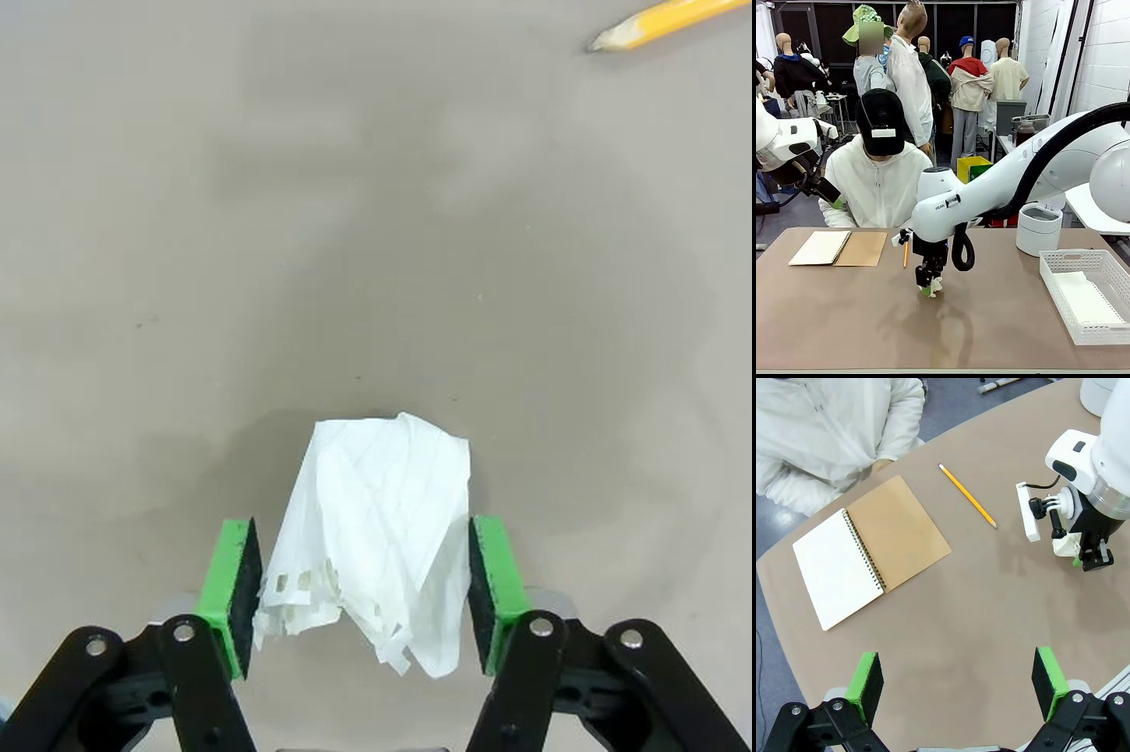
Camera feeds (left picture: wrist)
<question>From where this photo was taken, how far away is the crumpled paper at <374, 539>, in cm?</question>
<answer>12.4cm</answer>
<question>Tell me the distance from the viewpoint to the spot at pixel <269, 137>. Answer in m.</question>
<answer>0.129m</answer>
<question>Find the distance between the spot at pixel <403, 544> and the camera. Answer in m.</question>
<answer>0.127m</answer>
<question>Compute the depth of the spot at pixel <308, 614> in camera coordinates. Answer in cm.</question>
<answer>12.2cm</answer>
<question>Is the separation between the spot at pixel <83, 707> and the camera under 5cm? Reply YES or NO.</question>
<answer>NO</answer>
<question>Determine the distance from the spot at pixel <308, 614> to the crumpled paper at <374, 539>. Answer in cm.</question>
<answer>2.4cm</answer>
